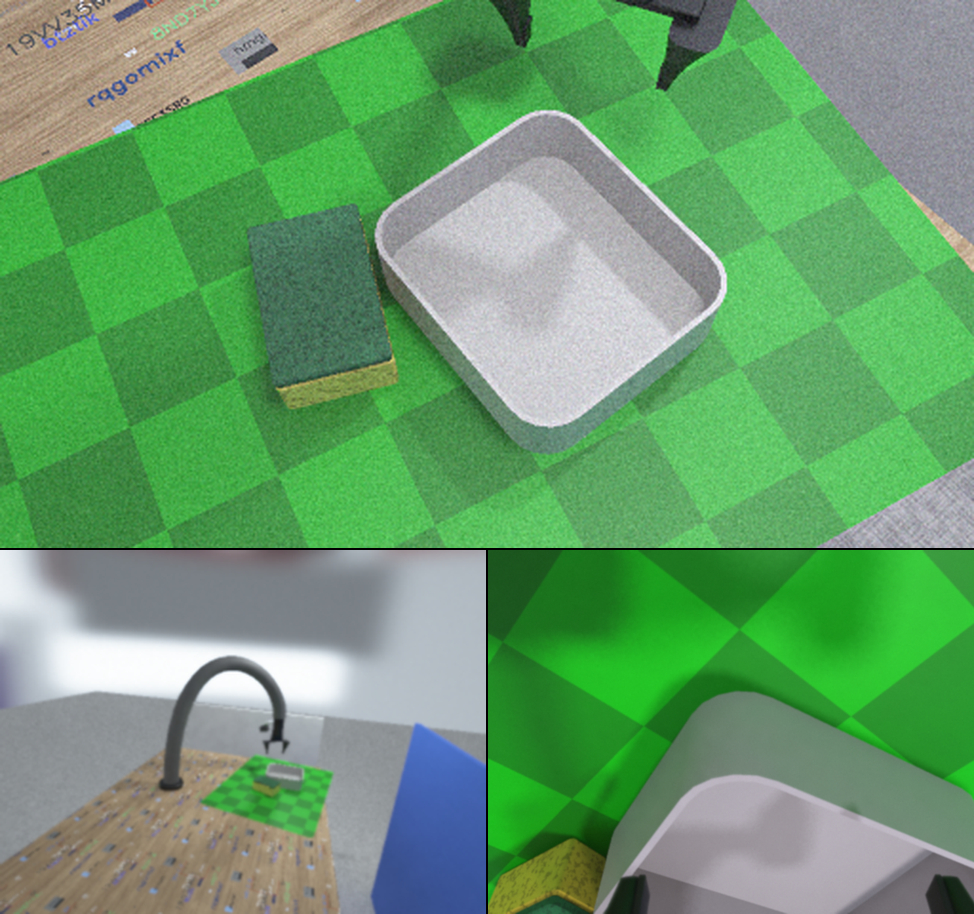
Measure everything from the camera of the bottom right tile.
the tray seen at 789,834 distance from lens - 24.0 cm
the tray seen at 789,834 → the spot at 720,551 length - 14.0 cm
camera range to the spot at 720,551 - 15.4 cm
